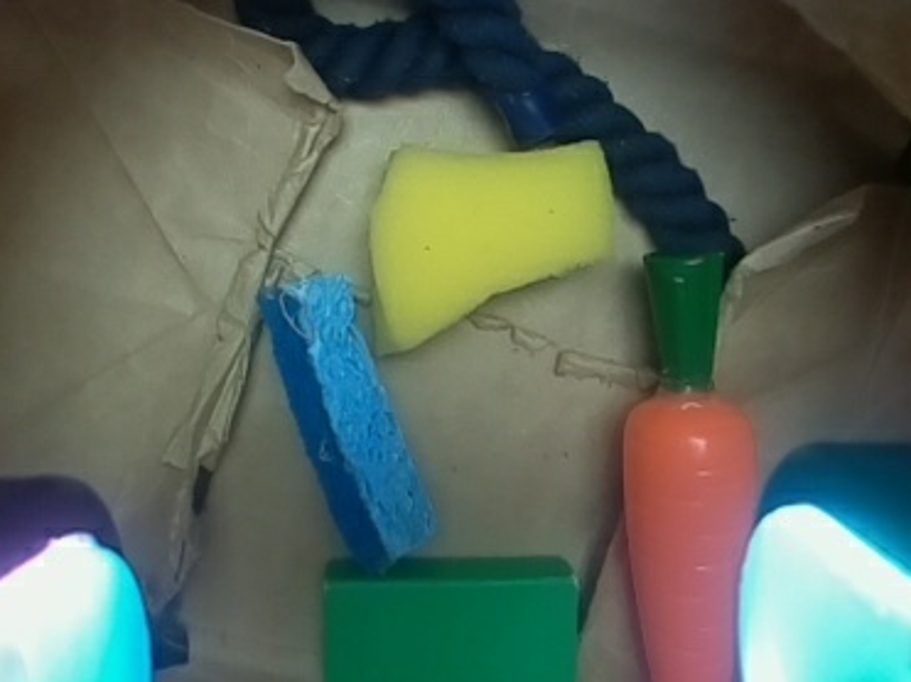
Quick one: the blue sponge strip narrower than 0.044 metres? Yes.
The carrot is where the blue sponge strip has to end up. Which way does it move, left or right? Right.
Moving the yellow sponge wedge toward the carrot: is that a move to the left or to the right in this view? Right.
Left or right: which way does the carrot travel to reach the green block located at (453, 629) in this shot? Left.
